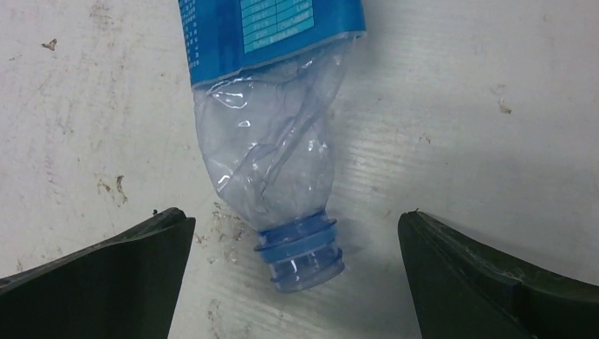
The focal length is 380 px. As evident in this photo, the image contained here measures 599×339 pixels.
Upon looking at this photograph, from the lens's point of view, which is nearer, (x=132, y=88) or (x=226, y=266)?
(x=226, y=266)

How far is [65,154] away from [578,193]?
243 millimetres

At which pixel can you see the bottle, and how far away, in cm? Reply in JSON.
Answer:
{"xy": [271, 129], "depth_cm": 14.4}

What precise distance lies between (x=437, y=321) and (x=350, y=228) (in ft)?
0.182

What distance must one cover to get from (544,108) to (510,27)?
34 millimetres

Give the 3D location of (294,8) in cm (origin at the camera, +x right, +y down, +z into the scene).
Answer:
(-0.2, -5.8, 13.6)

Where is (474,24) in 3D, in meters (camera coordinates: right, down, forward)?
(0.069, -0.057, 0.147)

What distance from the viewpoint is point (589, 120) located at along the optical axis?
0.437 feet

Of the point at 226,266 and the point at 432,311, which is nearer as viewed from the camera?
the point at 432,311

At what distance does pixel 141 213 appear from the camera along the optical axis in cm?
19.1

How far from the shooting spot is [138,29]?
0.196m

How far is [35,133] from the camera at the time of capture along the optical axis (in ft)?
0.708

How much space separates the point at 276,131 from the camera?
0.143 metres

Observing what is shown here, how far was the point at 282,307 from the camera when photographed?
0.166m

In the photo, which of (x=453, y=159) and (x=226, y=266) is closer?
(x=453, y=159)

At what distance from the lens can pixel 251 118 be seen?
0.491 ft

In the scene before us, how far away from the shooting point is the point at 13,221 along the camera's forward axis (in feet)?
0.716

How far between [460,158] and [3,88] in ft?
0.844

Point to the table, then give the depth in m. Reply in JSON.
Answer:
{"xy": [501, 68], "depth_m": 0.143}
